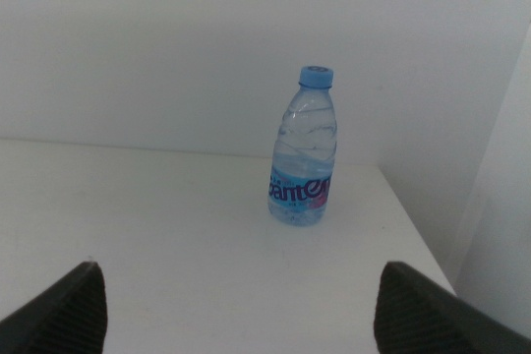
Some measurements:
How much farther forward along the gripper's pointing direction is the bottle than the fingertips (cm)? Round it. 33
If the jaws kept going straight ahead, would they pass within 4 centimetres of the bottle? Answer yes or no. no
